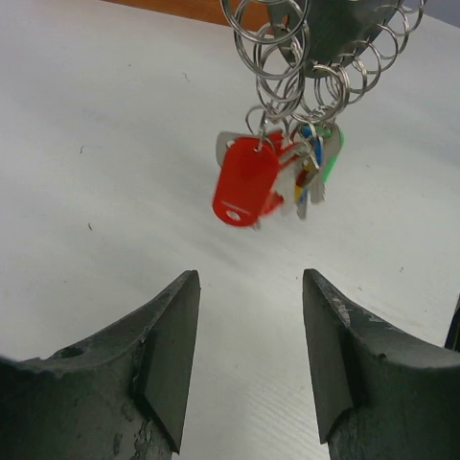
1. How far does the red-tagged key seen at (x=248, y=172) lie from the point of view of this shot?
6.0 inches
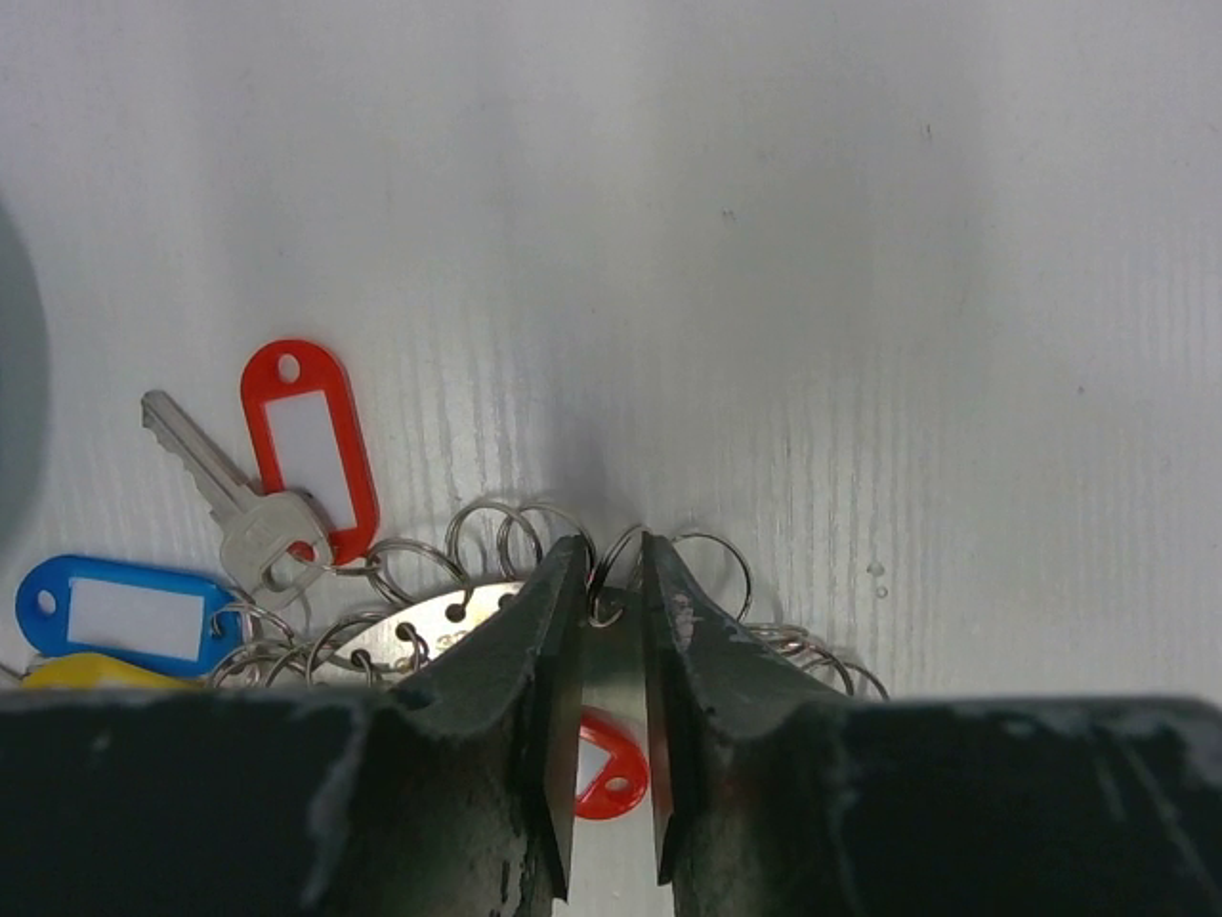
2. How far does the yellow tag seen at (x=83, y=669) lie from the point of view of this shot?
6.2 inches
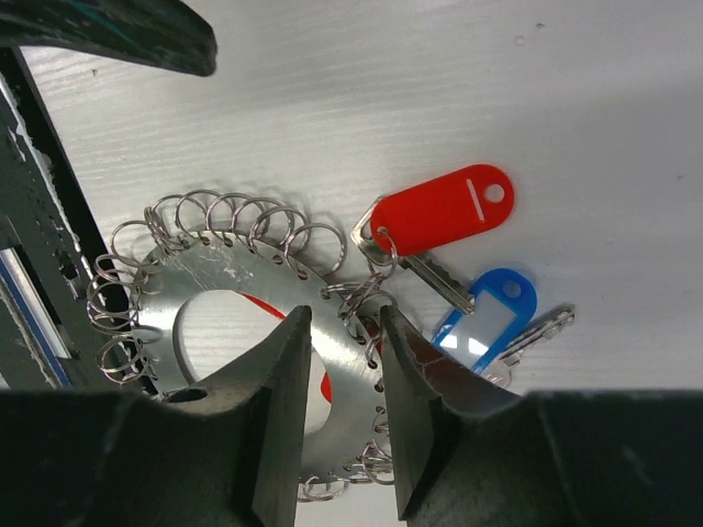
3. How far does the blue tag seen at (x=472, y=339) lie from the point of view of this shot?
6.3 inches
